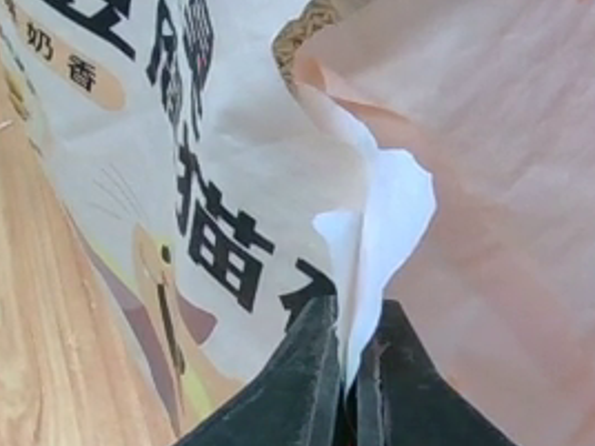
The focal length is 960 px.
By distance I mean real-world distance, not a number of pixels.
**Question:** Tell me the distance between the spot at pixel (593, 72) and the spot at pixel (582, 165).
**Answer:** My estimate is 16 mm.

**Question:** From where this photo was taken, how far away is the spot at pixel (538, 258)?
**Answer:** Depth: 162 mm.

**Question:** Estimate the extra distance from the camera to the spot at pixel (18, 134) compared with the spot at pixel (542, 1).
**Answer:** Roughly 260 mm.

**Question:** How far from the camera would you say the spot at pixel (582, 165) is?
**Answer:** I'd say 159 mm.

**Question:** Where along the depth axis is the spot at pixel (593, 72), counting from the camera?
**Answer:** Depth: 151 mm.

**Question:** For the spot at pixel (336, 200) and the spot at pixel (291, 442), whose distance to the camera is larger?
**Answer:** That's the spot at pixel (336, 200).

